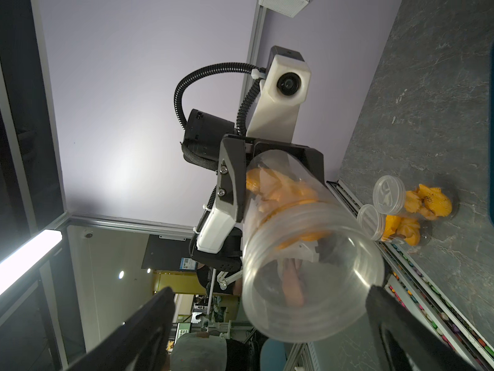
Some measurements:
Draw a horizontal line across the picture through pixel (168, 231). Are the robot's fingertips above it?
No.
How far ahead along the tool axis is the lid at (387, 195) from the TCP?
Along the tool axis, the lid at (387, 195) sits beyond the tool tip by 25.0 cm.
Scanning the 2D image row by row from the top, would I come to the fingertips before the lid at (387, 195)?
No.
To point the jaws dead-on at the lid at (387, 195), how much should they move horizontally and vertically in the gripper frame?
The alignment correction needed for the lid at (387, 195) in the gripper's frame is 19.9 cm right and 9.4 cm down.
